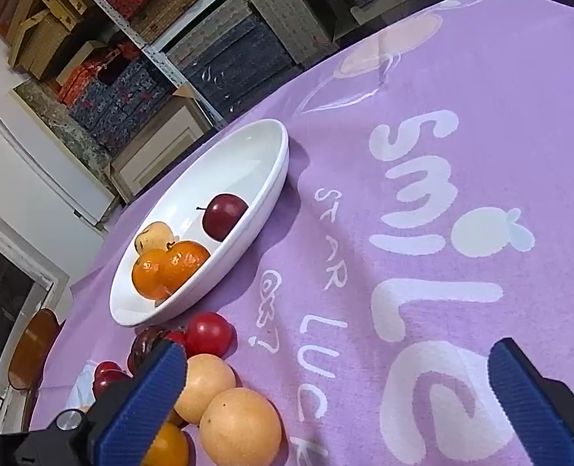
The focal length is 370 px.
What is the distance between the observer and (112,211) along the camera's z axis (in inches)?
66.08

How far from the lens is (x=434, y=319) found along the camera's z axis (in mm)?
142

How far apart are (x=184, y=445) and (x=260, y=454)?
0.228ft

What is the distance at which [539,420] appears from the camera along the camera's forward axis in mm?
64

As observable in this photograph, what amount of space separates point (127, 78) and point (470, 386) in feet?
5.657

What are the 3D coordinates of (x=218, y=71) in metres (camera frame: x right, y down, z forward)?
(-0.288, -0.642, 1.356)

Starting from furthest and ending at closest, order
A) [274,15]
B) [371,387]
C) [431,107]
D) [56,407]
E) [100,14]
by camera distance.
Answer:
[100,14] → [274,15] → [56,407] → [431,107] → [371,387]

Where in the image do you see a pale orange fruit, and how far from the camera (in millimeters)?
(240,430), 150 millimeters

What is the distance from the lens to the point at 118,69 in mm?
1543

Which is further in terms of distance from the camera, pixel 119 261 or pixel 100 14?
pixel 100 14

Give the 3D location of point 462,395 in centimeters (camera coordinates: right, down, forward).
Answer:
(6.3, 6.1, 11.5)

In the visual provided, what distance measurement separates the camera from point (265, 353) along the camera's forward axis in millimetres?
210

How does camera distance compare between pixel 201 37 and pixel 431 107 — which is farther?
pixel 201 37

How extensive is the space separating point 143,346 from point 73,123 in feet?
5.867

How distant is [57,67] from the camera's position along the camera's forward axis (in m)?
1.476

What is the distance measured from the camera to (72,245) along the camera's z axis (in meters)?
1.457

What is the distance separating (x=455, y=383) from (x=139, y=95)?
5.585 ft

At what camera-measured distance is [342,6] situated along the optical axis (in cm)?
117.5
